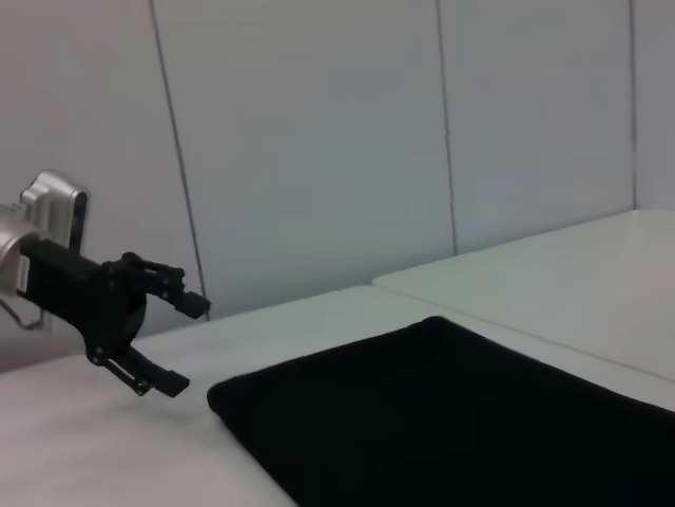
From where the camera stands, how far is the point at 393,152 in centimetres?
95.0

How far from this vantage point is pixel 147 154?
80.9cm

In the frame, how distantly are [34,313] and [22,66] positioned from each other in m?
0.29

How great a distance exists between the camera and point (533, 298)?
750 millimetres

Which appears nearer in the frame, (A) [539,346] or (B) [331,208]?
(A) [539,346]

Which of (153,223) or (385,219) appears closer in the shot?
(153,223)

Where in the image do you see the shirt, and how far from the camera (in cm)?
[454, 423], 46.9 cm

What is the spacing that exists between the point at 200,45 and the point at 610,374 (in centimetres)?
61.2

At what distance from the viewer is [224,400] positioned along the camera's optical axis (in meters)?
0.55

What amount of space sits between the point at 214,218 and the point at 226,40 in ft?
0.75

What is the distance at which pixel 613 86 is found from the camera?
43.68 inches

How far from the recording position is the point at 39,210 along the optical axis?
0.56 m

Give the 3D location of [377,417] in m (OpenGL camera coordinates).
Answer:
(0.025, -0.124, -0.487)

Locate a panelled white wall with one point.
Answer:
(316, 137)

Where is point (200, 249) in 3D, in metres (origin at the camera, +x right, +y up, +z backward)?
(-0.190, 0.007, -0.852)

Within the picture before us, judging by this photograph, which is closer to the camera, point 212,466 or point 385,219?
point 212,466

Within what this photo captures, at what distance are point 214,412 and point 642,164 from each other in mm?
930

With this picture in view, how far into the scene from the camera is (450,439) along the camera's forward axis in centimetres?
44.7

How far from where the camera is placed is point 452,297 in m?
0.79
